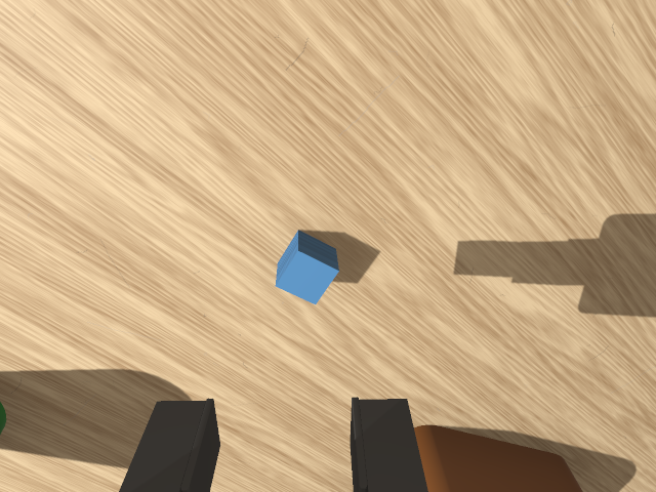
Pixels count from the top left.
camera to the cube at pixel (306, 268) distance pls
19.8cm.
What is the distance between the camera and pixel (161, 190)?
It's 20.0cm away.
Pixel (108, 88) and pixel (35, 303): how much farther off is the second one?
I'd say 4.5cm.
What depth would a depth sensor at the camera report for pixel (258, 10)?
16.9cm, roughly.
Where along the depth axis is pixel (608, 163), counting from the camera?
Roughly 20.5cm from the viewpoint.
